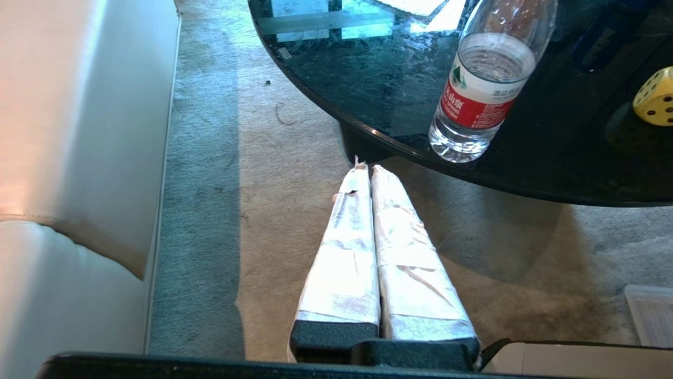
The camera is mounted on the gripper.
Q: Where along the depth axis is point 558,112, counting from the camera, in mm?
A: 418 millimeters
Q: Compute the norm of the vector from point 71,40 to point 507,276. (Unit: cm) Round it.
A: 90 centimeters
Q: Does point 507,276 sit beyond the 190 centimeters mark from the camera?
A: No
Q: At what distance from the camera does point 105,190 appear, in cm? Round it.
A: 47 centimeters
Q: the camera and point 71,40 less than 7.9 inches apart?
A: No
